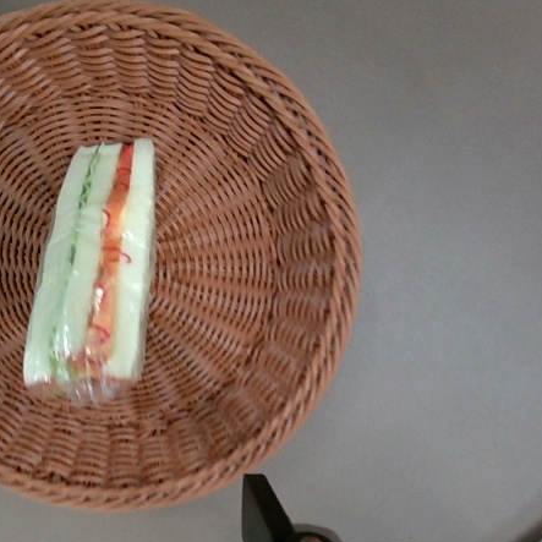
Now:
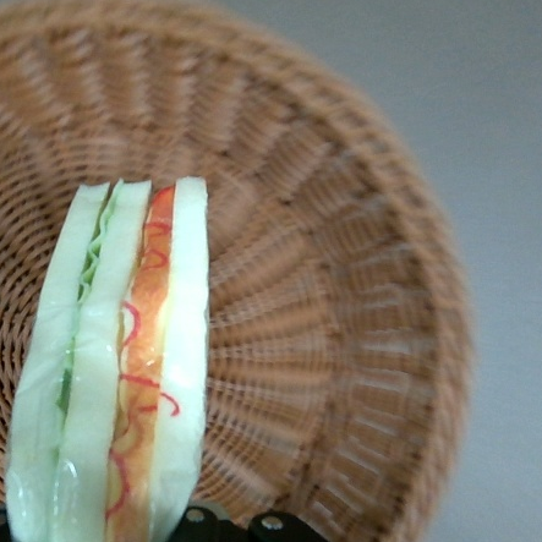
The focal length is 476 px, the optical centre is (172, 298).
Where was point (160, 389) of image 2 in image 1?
[121, 251]
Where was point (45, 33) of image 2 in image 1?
[75, 26]
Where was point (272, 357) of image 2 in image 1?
[225, 273]
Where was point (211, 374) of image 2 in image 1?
[178, 279]
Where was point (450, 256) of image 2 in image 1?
[347, 200]
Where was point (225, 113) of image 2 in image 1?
[199, 88]
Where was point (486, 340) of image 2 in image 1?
[396, 279]
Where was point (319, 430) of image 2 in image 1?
[259, 333]
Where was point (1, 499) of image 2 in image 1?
on the gripper
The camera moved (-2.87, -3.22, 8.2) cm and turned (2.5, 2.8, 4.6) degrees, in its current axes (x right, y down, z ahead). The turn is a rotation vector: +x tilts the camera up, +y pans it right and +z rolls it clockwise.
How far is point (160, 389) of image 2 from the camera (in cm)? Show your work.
In image 1: (121, 251)
Lens distortion: small
Corrected for the turn = (121, 251) rotated by (-2.5, -2.8, -4.6) degrees = (95, 277)
Disparity in y = 277 - 389 = -112 px
Pixels from centre = 277 - 298 = -21 px
Depth = (focal length · move down - pixels from centre · move ahead) / disparity = (476 · (-3.22) - (-21) · 8.2) / (-112) = (-1532.72 - (-172.2)) / (-112) = -1360.52 / (-112) = 12.1 cm
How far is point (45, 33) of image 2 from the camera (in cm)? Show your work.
In image 1: (75, 26)
Lens distortion: small
Corrected for the turn = (75, 26) rotated by (-2.5, -2.8, -4.6) degrees = (33, 59)
Disparity in y = 59 - 33 = 26 px
Pixels from centre = 59 - 298 = -239 px
Depth = (focal length · move down - pixels from centre · move ahead) / disparity = (476 · (-3.22) - (-239) · 8.2) / 26 = (-1532.72 - (-1959.8)) / 26 = 427.08 / 26 = 16.4 cm
